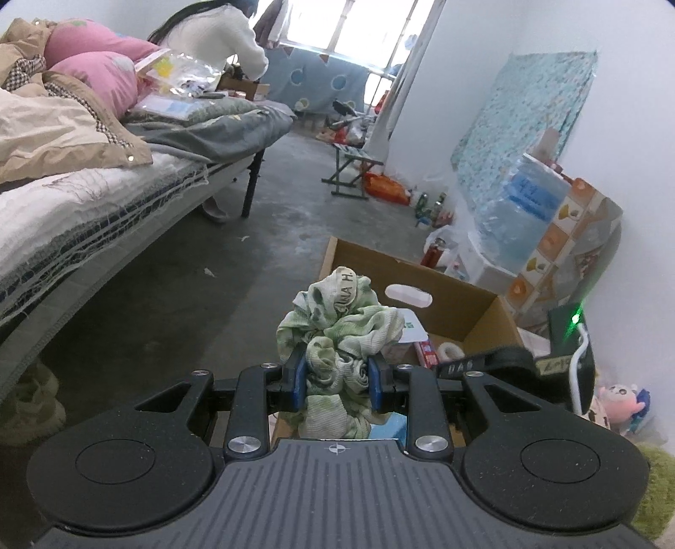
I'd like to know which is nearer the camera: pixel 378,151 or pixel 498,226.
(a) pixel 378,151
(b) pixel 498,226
b
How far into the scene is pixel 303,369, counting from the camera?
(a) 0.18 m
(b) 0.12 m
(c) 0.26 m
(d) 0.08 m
b
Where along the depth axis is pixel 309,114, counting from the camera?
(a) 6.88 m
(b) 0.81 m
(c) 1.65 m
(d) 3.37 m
d
